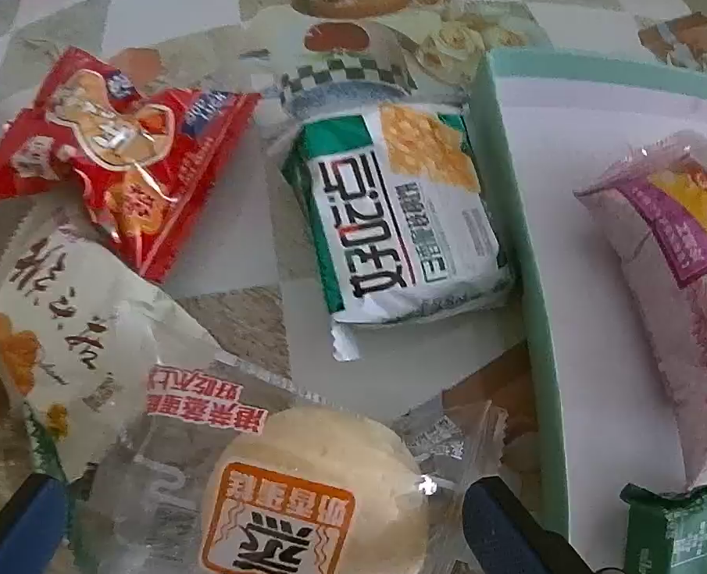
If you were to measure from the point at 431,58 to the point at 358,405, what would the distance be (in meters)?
0.140

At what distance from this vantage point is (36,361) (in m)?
0.124

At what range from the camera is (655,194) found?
0.126m

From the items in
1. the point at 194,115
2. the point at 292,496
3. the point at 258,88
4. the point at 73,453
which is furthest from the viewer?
the point at 258,88

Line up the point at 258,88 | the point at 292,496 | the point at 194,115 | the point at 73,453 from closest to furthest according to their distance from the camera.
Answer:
the point at 292,496
the point at 73,453
the point at 194,115
the point at 258,88

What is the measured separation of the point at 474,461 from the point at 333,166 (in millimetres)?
93

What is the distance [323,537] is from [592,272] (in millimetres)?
123

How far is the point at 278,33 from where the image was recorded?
0.609 ft

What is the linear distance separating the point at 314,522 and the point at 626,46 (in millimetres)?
247

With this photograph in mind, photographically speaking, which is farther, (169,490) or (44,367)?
(44,367)

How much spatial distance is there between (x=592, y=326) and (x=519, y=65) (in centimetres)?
9.2

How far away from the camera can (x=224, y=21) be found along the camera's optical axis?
18.9cm

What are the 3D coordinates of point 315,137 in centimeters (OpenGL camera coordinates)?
(-1.0, 4.4, -13.5)

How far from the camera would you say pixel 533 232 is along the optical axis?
156 millimetres

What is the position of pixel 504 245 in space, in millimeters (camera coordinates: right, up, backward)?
(46, 13, -140)

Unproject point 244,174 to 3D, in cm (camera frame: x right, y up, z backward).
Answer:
(-3.7, 4.0, -16.4)

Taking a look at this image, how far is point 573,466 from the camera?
134 mm

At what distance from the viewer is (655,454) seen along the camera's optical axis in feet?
0.443

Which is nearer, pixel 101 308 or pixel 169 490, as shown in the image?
pixel 169 490

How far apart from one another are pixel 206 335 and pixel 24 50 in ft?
0.665

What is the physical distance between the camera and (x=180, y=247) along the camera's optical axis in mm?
156

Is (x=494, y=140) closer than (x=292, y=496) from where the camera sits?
No

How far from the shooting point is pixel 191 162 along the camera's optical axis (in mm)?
149
